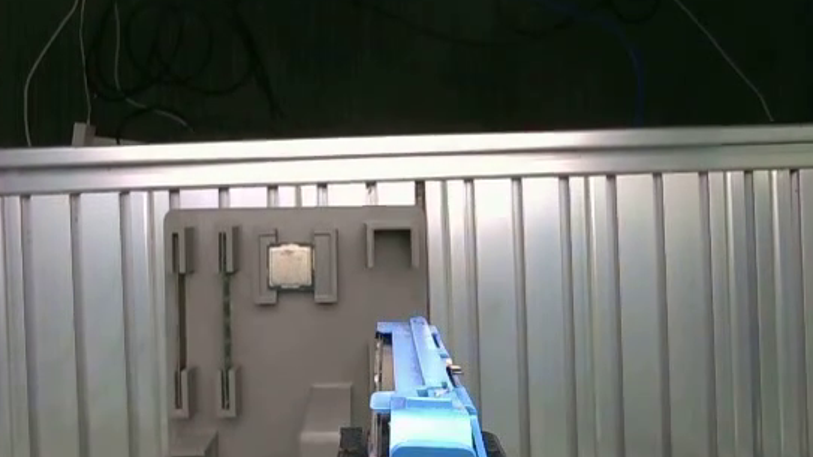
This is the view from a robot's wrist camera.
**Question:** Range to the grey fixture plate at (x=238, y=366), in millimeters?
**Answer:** 468 mm.

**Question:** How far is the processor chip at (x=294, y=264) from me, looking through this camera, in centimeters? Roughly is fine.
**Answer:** 46 cm.

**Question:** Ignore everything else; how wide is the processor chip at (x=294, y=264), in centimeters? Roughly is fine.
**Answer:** 3 cm.

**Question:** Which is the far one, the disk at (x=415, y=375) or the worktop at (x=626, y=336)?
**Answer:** The worktop.

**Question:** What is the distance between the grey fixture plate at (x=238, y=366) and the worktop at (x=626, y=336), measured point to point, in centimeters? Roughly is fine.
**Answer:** 32 cm.

